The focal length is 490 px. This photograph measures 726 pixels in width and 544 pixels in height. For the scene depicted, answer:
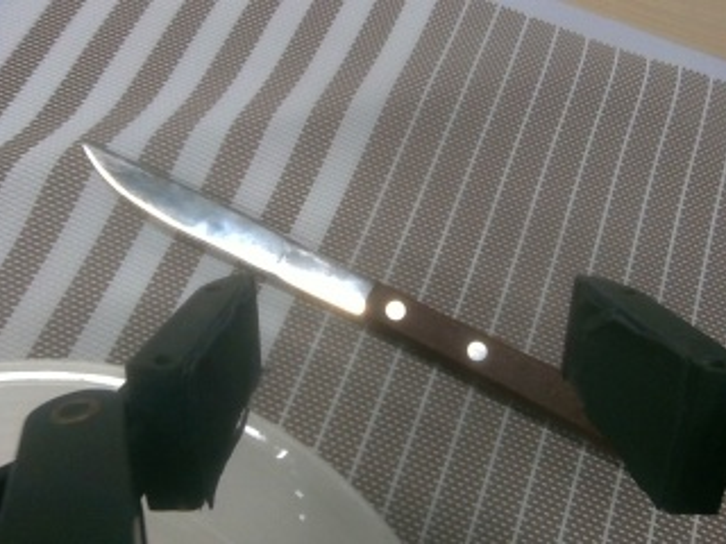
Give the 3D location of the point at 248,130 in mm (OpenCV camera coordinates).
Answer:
(-42, -53, 183)

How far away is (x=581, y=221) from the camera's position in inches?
7.09

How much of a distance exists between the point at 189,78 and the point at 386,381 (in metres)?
0.136

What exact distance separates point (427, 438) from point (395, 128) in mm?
112

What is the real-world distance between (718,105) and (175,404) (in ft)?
0.765

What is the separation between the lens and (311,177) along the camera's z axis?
0.179m

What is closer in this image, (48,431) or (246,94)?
(48,431)

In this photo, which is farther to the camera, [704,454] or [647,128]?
[647,128]

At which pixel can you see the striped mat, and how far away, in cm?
(522, 171), 18.5 cm

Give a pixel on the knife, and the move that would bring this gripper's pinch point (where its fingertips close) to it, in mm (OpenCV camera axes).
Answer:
(341, 291), offset (-17, 0, 51)

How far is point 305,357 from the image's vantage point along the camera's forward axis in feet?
0.521

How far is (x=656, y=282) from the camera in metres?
0.175

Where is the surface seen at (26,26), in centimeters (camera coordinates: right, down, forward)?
(-13.2, -9.6, 19.2)

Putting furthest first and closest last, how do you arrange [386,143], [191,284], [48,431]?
[386,143] → [191,284] → [48,431]

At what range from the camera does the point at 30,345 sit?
0.510 feet

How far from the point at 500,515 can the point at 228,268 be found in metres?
0.116

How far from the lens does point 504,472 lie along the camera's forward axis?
151 millimetres

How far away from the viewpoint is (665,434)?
72mm

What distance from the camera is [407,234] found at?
174 millimetres
